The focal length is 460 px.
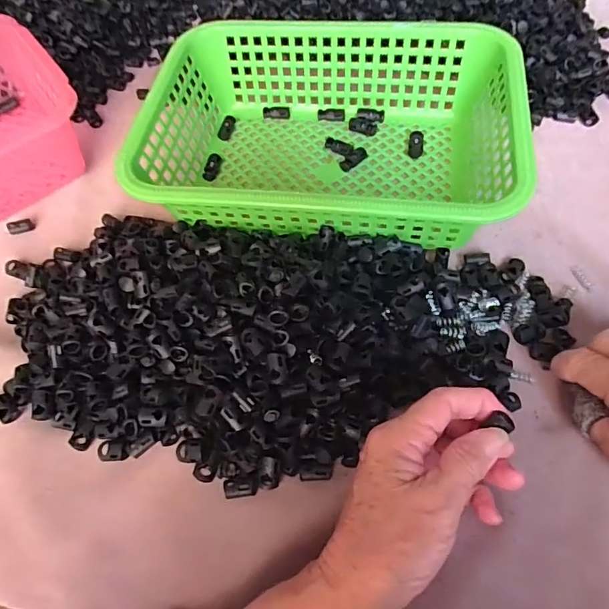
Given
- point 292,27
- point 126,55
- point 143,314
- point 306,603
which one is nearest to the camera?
point 306,603

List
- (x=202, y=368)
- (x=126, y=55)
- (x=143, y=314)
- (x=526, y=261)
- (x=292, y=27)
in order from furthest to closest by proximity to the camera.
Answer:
(x=126, y=55) > (x=292, y=27) > (x=526, y=261) > (x=143, y=314) > (x=202, y=368)

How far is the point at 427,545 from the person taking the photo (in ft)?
0.701

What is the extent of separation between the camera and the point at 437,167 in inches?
16.58

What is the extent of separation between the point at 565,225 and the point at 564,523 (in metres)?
0.233

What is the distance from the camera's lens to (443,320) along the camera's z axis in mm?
333

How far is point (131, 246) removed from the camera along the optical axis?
0.364 metres

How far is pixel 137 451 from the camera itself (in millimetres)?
301

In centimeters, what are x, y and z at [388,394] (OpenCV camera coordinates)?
(5.6, 6.0, 30.9)

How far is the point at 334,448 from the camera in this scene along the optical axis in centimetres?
29.6

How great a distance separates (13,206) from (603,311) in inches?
19.43

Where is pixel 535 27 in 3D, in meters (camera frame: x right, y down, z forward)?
(0.230, -0.276, 0.461)

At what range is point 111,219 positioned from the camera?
0.404 metres

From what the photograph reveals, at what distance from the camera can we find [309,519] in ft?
0.913

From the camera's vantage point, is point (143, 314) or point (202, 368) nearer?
point (202, 368)

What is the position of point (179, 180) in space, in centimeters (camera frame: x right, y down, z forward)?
(-11.0, -10.9, 40.7)

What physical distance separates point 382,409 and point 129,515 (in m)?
0.173

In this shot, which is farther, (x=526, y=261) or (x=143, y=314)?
(x=526, y=261)

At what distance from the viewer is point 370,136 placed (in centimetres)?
44.8

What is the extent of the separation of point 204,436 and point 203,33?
14.20 inches

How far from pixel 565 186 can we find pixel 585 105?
109 millimetres

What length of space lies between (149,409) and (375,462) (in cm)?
14.8

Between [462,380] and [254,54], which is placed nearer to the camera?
[462,380]
